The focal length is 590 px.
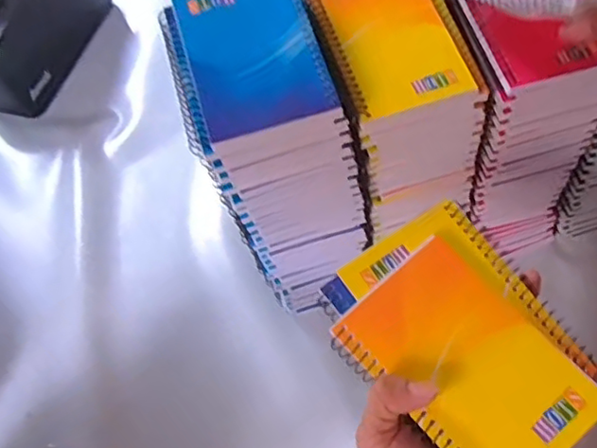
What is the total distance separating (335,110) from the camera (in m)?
0.38

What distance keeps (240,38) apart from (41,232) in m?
0.38

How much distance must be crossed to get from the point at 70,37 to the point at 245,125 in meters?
0.50

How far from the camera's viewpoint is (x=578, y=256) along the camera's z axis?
0.57 meters

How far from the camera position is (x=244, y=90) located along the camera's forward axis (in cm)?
40.1

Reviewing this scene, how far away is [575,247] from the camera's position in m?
0.58

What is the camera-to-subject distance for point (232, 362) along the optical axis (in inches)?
22.49

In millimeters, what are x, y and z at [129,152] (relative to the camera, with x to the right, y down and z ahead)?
(-175, -71, 727)

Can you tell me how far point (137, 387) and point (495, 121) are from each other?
402 mm

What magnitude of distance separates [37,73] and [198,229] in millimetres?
270

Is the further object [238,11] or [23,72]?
[23,72]

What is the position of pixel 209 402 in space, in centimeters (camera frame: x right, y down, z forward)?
(-8.0, 16.7, 55.8)

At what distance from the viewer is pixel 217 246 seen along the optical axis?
642 millimetres

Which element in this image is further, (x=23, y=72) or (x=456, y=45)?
(x=23, y=72)

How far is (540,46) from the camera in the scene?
1.321 feet

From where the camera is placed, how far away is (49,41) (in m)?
0.79

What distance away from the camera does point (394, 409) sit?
27.5cm

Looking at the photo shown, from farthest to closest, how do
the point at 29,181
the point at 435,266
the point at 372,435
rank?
the point at 29,181, the point at 435,266, the point at 372,435

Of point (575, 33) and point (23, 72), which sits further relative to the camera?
point (23, 72)

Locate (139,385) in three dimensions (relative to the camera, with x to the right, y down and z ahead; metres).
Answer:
(-0.145, 0.156, 0.584)

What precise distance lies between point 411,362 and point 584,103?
25.0cm

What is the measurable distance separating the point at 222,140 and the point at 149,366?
0.974 feet

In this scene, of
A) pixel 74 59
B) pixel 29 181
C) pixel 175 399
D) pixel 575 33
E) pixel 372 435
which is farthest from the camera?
pixel 74 59
